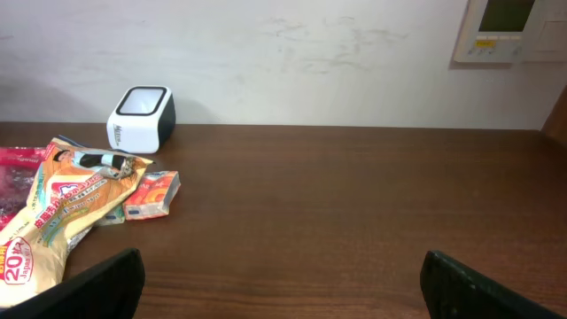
- How big is the depth gap between point (221, 65) and point (261, 269)?
- 27.7 cm
- How big is the depth gap between point (448, 89) and point (360, 226)?
- 24.0 cm
- How big is the depth gap between point (461, 128) and point (320, 148)?
- 9.0 cm
- How far into the scene is point (97, 147), counting from the camera?
- 53.3 cm
- Give an estimate of the distance between point (448, 89) and point (461, 128).
- 9.6 cm
- Estimate, in the real 3D scene, the distance from point (261, 269) to point (221, 65).
- 42.3 cm
